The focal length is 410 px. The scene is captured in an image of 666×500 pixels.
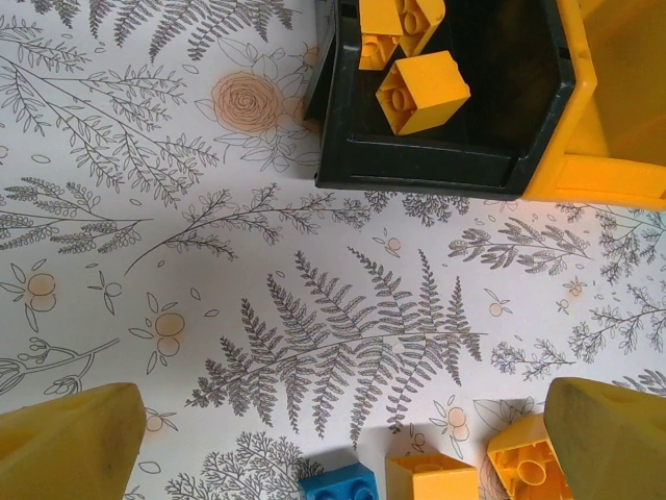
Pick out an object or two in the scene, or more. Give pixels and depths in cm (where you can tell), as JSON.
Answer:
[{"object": "black bin", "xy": [437, 167], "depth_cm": 20.9}, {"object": "blue brick", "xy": [338, 485]}]

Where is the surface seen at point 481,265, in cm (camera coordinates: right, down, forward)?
(8.8, 0.9, 24.7)

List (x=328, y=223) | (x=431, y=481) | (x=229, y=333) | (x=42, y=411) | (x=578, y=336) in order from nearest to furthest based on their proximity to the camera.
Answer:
(x=42, y=411) < (x=431, y=481) < (x=229, y=333) < (x=328, y=223) < (x=578, y=336)

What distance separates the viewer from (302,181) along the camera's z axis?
8.97 inches

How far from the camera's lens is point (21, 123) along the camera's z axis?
19.5cm

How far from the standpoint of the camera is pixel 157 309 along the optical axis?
19.0 cm

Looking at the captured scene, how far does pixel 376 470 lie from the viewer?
0.20 metres

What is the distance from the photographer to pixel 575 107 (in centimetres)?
20.0

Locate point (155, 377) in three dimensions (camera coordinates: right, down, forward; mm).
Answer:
(-82, 58, 183)

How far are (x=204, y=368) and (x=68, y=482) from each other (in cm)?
12.1

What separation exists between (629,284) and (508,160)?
144mm

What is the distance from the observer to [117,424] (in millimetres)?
84

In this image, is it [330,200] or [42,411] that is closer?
[42,411]

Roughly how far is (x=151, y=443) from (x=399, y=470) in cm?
11.2

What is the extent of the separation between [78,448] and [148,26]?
231 millimetres

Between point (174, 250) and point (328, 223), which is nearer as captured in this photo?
point (174, 250)

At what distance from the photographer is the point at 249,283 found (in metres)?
0.20

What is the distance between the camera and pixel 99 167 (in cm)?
20.0
